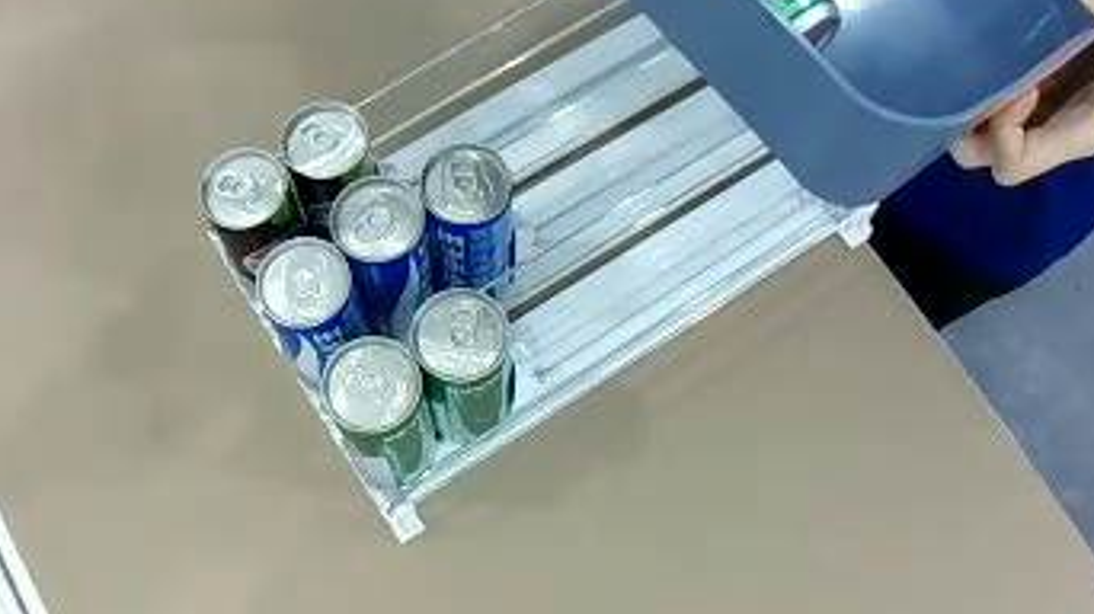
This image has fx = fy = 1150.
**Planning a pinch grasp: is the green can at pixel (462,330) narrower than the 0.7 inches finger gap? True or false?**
False

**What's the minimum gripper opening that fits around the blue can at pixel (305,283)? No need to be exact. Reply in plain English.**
I'd say 2 inches.

